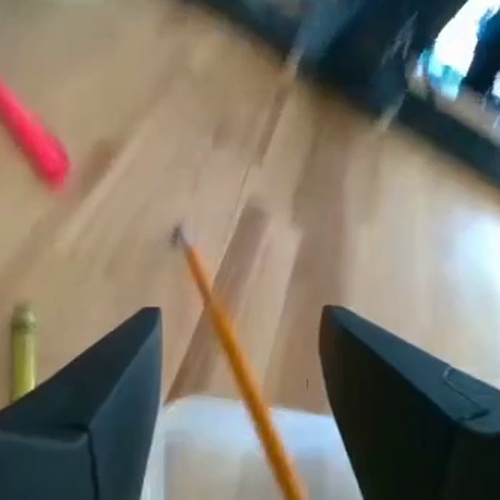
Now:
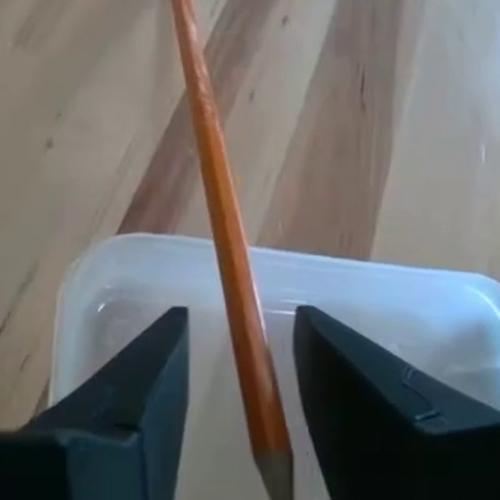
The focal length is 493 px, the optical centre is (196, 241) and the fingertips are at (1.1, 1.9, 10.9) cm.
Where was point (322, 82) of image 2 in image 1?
[293, 296]
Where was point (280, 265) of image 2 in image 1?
[284, 420]
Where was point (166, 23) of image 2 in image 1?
[184, 270]
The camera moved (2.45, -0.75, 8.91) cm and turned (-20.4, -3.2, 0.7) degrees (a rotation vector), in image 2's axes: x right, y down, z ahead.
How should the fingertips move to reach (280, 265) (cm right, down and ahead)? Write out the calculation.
Same point in image 1: (284, 420)
Lens distortion: too large to triangulate
Depth ≈ 15.7 cm
Right of the camera = (x − centre x) × depth ÷ focal length = (280 − 196) × 15.7 ÷ 493 = 2.7 cm
Down from the camera = (y − centre y) × depth ÷ focal length = (265 − 241) × 15.7 ÷ 493 = 0.8 cm
From the fingertips = (right, down, depth) − fingertips = (2.7, 0.8, 15.7) − (1.1, 1.9, 10.9) = (1.6, -1.1, 4.8) cm
Between the fingers? no
